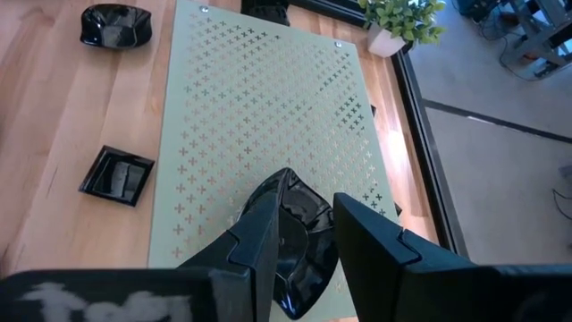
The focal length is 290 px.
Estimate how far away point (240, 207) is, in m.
0.241
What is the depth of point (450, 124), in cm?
213.2
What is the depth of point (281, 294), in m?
0.208
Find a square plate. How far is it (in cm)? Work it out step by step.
Location: (120, 170)
Endpoints: (91, 167), (143, 184)
Apparent size = √((143 − 91)² + (184 − 167)²) = 55 px
True size ≈ 6.1 cm
Distance from the camera = focal length × true size ÷ apparent size = 290 × 6.1 ÷ 55 = 32.2 cm
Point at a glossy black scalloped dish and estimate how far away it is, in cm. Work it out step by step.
Location: (307, 247)
Endpoints: (270, 176), (320, 295)
Apparent size = √((320 − 270)² + (295 − 176)²) = 129 px
True size ≈ 9.6 cm
Distance from the camera = focal length × true size ÷ apparent size = 290 × 9.6 ÷ 129 = 21.6 cm
